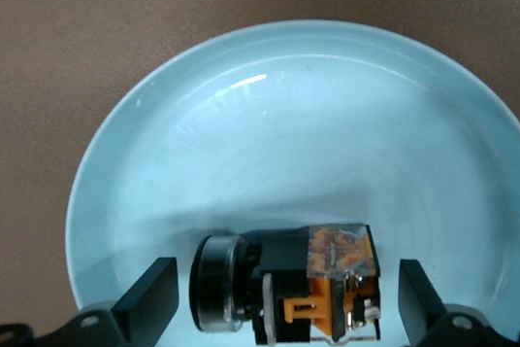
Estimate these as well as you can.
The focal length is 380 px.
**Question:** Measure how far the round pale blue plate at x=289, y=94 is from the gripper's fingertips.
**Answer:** Estimated at 8.2cm.

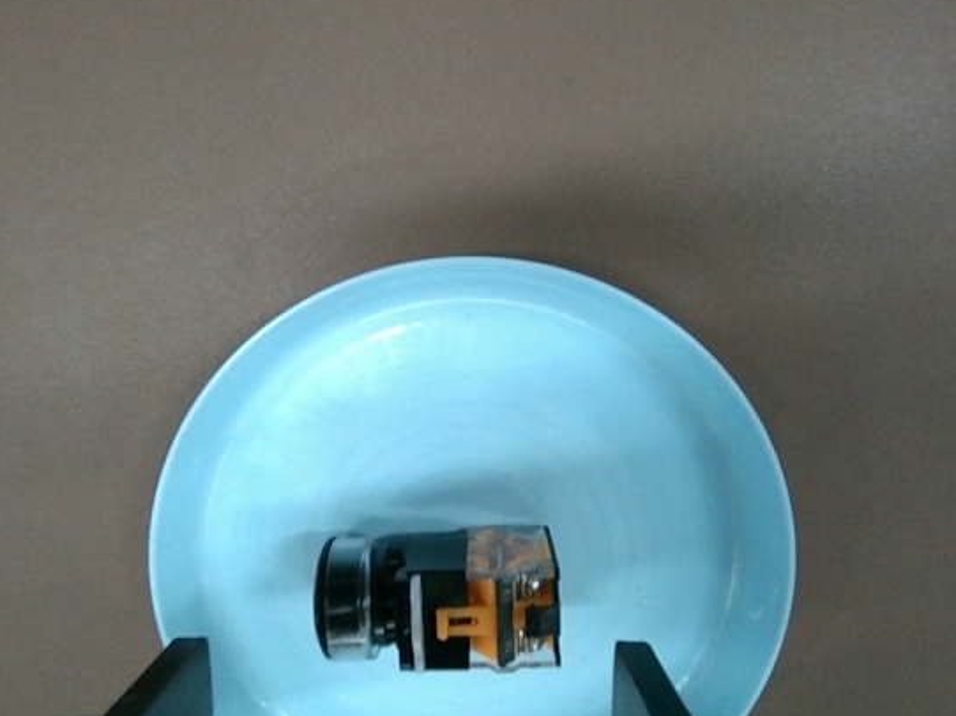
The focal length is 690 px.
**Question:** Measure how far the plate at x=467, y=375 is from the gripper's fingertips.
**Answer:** Estimated at 8.2cm.

